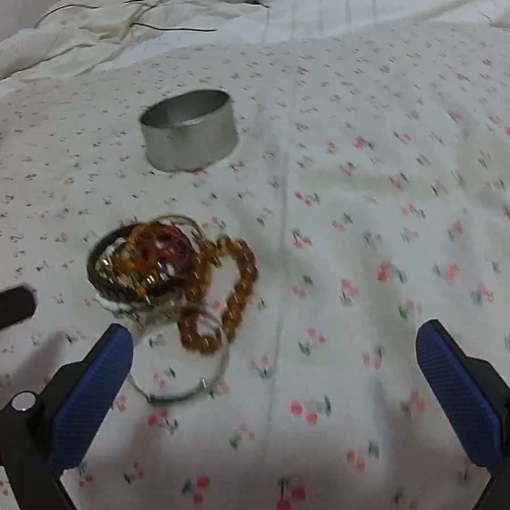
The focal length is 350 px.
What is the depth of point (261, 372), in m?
0.170
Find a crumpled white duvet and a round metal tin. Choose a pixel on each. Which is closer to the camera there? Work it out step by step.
Crumpled white duvet: pixel (114, 19), depth: about 73.1 cm
Round metal tin: pixel (190, 130), depth: about 30.6 cm
Comparison: 30.6 < 73.1
Answer: round metal tin
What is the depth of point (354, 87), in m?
0.390
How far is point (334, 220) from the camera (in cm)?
23.9
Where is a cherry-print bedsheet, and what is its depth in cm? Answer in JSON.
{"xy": [443, 218], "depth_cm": 22.9}
